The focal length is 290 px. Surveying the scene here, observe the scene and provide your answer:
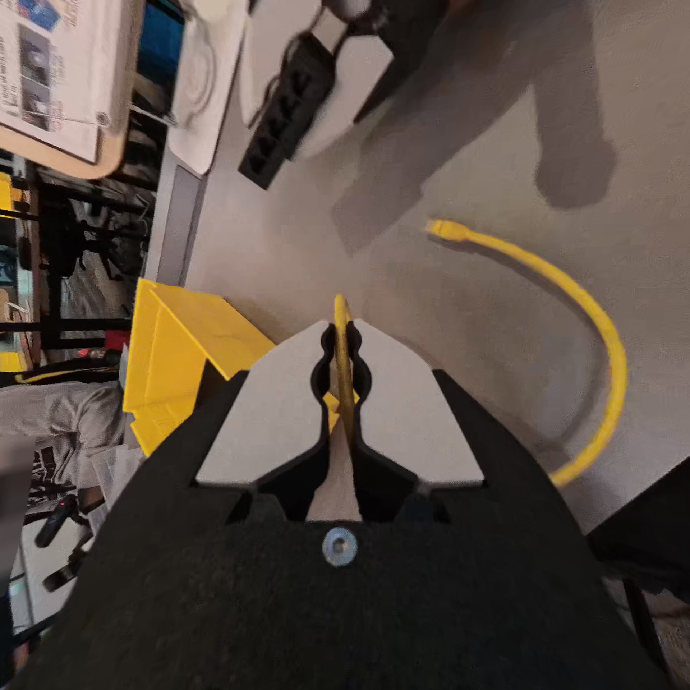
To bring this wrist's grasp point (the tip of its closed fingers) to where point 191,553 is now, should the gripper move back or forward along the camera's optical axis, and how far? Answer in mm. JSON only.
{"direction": "back", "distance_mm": 95}

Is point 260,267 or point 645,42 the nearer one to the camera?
point 645,42

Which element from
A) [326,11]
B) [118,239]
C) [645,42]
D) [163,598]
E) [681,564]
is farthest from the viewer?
[118,239]

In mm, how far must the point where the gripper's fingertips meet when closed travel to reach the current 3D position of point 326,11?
352

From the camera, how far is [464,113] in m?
0.214

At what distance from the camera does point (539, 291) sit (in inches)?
7.55

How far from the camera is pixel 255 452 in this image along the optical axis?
6.9 cm

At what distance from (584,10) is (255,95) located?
0.202 m

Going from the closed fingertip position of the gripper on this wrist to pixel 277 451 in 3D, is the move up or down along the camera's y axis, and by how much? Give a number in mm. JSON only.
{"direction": "down", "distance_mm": 35}

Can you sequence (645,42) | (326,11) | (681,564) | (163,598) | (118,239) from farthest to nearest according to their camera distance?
1. (118,239)
2. (326,11)
3. (681,564)
4. (645,42)
5. (163,598)

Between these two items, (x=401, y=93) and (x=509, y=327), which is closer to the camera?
(x=509, y=327)

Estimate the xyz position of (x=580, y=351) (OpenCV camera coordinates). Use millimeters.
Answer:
(146, 4, 180)

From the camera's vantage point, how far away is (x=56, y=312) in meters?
2.028

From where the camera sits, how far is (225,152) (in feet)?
1.335

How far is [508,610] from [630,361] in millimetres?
190

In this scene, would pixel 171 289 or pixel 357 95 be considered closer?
pixel 357 95

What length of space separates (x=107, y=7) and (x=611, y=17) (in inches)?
16.61

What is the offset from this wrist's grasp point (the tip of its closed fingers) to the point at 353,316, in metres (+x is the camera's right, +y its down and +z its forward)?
(0.009, -0.018, 0.145)

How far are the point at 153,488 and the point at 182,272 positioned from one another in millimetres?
536

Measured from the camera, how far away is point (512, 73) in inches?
7.64

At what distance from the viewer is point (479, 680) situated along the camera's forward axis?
0.120ft

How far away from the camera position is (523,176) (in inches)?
7.63

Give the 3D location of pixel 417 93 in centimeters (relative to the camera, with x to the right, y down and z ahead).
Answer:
(5.9, -20.4, 23.5)

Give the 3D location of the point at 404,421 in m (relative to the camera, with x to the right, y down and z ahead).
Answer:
(0.016, 0.020, 0.077)

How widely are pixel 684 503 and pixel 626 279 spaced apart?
0.140 m

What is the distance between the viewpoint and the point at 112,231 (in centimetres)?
160.6

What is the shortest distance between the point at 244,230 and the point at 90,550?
0.399 m
